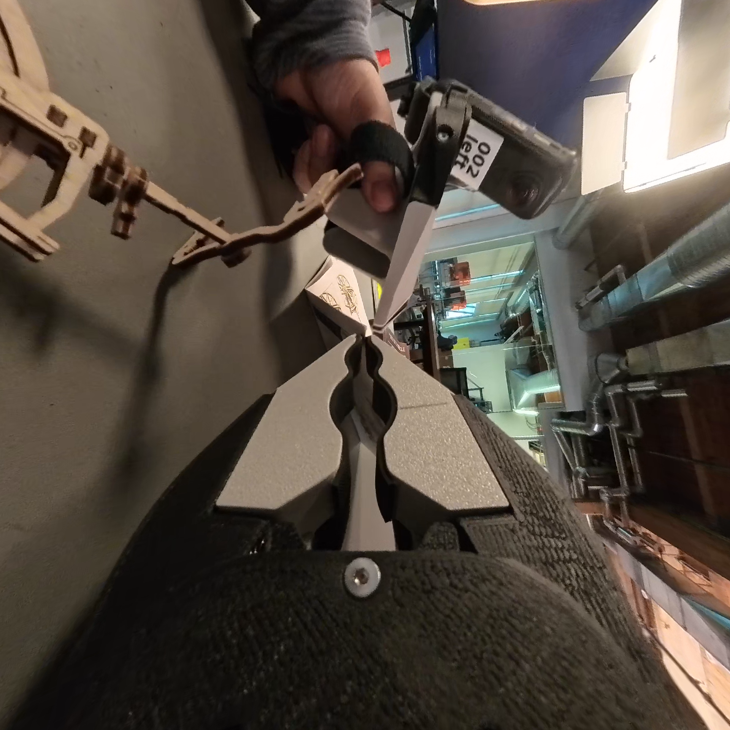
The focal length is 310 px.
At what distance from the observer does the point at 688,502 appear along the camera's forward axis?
3.532 m

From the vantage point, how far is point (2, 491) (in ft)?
0.204

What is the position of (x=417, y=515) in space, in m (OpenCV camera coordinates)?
(0.012, 0.034, 0.069)

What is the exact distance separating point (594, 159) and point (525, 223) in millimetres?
4987

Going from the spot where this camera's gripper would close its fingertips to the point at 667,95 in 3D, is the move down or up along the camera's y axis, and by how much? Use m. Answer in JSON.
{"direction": "up", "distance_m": 0.345}

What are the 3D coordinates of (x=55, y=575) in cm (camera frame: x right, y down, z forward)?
(-6.9, 4.7, 6.8)

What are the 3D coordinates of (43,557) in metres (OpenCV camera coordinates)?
(-0.070, 0.042, 0.067)

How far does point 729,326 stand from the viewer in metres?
2.277

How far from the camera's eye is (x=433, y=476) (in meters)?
0.071

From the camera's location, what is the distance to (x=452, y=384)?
10.595 ft

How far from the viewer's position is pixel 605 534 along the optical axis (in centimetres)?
415.9

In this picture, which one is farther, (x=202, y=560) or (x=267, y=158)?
(x=267, y=158)

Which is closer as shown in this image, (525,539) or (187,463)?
(525,539)

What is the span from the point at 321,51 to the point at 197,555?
22.7 centimetres

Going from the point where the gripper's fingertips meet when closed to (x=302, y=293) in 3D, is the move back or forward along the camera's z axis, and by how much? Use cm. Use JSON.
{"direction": "forward", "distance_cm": 5.8}

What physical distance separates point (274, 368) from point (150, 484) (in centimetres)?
8.3

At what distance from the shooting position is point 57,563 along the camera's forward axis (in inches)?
2.72

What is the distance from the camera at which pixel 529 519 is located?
0.204 feet

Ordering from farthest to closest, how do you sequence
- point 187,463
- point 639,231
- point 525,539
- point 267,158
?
point 639,231 > point 267,158 > point 187,463 > point 525,539

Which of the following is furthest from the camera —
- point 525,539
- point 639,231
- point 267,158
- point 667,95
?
point 639,231

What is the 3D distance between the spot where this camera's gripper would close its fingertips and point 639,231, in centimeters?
486.4

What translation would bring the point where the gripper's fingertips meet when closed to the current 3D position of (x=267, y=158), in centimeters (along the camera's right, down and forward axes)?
(-5.9, -11.1, 3.2)

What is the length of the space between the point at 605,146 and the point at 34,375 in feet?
3.023

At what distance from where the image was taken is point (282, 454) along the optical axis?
7.7 cm

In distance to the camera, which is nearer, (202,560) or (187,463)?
(202,560)

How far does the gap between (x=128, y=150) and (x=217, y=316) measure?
0.059 m

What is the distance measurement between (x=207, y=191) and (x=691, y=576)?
17.076 feet
